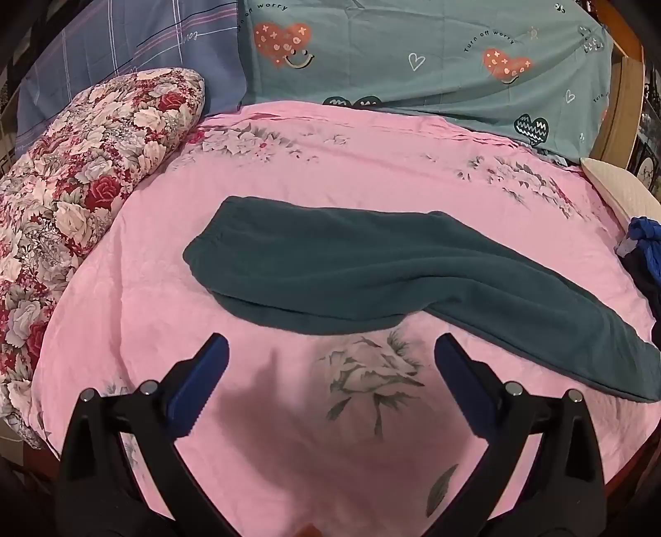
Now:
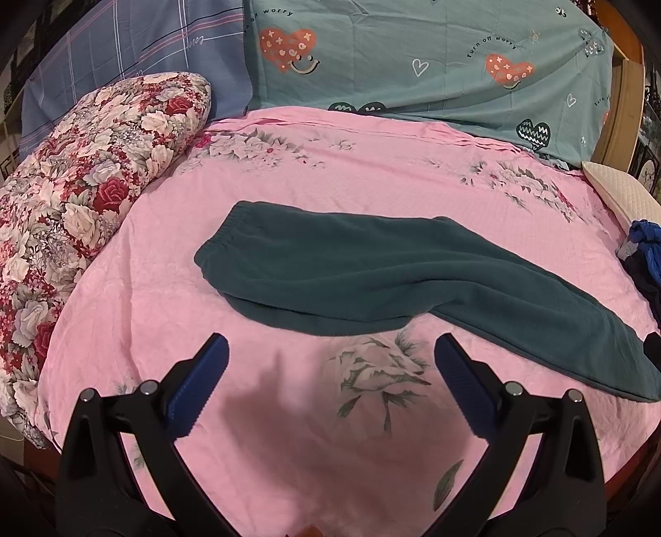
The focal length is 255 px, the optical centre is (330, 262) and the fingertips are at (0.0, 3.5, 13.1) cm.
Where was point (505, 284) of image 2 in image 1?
[503, 281]
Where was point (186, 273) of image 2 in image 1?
[175, 270]
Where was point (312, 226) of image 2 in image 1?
[303, 221]
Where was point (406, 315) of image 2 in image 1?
[400, 313]
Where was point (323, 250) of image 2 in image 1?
[314, 246]
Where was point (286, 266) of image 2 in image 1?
[276, 262]
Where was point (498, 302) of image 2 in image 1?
[496, 300]
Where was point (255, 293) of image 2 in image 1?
[244, 291]
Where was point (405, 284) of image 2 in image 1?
[399, 281]
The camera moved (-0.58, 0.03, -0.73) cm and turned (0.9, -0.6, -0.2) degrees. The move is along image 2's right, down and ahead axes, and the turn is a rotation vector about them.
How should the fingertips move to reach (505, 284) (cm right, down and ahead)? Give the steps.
In image 1: (503, 281)
Lens distortion: too large to triangulate
Depth by eye ≈ 21.4 cm
Right of the camera ≈ 17.8 cm
Down from the camera ≈ 2.2 cm
From the fingertips = (right, down, depth) − fingertips = (17.8, 2.2, 21.4) − (0.0, 3.5, 13.1) = (17.8, -1.3, 8.3) cm
Between the fingers? no
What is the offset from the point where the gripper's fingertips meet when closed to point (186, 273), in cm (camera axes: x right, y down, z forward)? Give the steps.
In image 1: (175, 270)
Lens distortion: too large to triangulate
Depth by eye ≈ 24.8 cm
Right of the camera ≈ -15.8 cm
Down from the camera ≈ 1.2 cm
From the fingertips = (right, down, depth) − fingertips = (-15.8, 1.2, 24.8) − (0.0, 3.5, 13.1) = (-15.8, -2.3, 11.7) cm
Between the fingers? no
